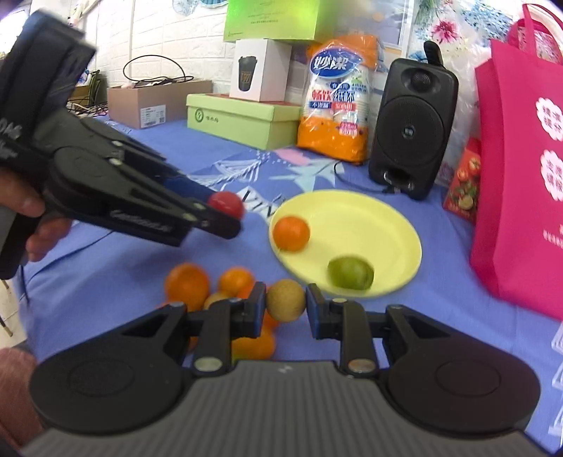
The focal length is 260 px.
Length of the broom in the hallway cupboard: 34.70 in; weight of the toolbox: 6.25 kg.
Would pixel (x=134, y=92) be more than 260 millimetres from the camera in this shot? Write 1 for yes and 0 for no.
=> 1
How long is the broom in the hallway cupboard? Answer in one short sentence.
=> The broom in the hallway cupboard is 34.70 in long.
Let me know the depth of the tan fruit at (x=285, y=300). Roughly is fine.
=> About 127 millimetres.
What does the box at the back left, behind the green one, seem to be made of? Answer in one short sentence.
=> The box seems to be made of brown cardboard.
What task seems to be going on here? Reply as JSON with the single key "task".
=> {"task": "picking up fruit with grippers and placing it on a plate"}
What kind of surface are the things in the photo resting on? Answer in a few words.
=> A patterned blue tablecloth
